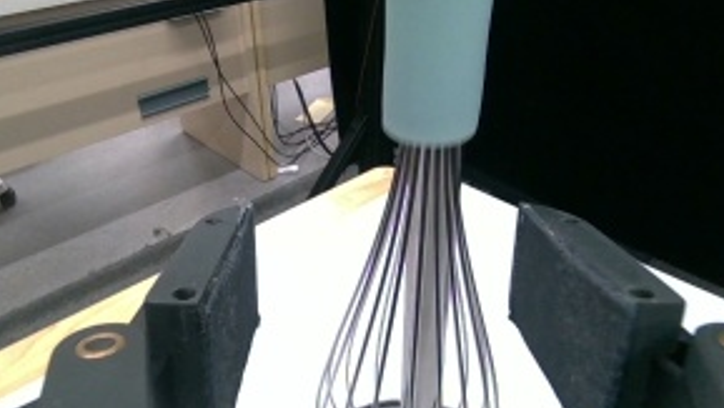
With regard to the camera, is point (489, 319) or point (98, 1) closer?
point (489, 319)

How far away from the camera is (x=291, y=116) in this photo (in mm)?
2019

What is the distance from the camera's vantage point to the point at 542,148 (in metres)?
1.196

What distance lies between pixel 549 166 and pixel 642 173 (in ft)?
0.610

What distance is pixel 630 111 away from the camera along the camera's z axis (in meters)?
1.035

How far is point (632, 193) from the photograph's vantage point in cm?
111.3

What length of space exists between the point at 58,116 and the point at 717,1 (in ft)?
4.406

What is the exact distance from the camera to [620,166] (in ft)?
3.606

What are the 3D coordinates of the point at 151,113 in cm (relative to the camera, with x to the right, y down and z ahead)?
(-56.9, -24.3, 143.1)

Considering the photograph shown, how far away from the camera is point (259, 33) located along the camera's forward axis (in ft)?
5.016

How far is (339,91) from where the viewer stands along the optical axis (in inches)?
57.19

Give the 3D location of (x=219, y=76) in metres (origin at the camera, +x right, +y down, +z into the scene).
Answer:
(-0.406, -0.361, 1.516)

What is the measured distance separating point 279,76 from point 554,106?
844 mm

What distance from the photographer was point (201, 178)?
1.824m

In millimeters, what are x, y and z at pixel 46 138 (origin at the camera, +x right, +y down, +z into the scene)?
(-771, -159, 1271)

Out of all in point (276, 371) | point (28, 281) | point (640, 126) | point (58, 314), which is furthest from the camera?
point (28, 281)

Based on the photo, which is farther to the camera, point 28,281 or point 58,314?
point 28,281

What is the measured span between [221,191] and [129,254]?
38.0 centimetres

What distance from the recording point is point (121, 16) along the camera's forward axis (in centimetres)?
95.9

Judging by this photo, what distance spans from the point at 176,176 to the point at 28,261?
1.796 feet

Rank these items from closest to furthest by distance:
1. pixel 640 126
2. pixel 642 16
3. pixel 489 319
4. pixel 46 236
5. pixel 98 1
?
pixel 489 319 < pixel 642 16 < pixel 640 126 < pixel 98 1 < pixel 46 236

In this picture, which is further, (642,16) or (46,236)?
(46,236)

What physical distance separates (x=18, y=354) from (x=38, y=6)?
3.095 ft
